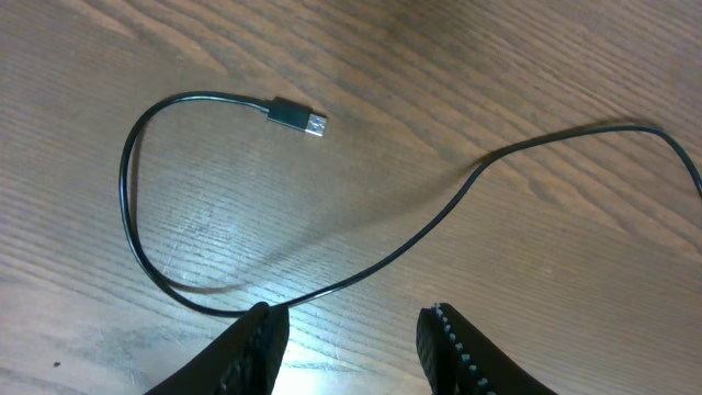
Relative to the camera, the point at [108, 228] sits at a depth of 24.6 centimetres.
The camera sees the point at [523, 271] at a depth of 29.5 centimetres.
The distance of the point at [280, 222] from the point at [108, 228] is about 11.8 centimetres.
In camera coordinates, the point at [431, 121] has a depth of 26.6 centimetres.
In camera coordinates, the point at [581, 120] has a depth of 28.2 centimetres.
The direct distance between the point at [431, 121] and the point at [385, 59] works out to 5.6 centimetres.
